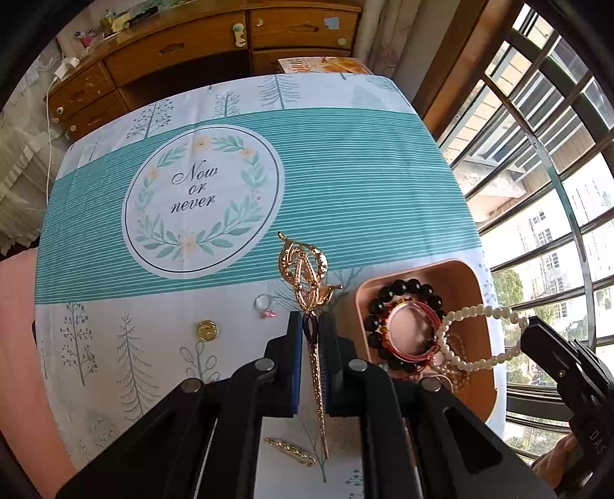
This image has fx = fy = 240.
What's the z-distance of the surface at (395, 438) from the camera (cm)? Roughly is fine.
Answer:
4 centimetres, roughly.
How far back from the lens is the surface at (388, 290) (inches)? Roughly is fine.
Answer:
8 inches, roughly.
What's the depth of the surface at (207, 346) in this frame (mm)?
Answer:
Roughly 194 millimetres.
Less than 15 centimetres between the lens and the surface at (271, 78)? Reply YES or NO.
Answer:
NO
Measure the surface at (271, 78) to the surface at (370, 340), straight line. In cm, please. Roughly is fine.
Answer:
They're about 40 centimetres apart.
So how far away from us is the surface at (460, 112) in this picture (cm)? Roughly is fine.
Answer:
Maybe 50 centimetres.
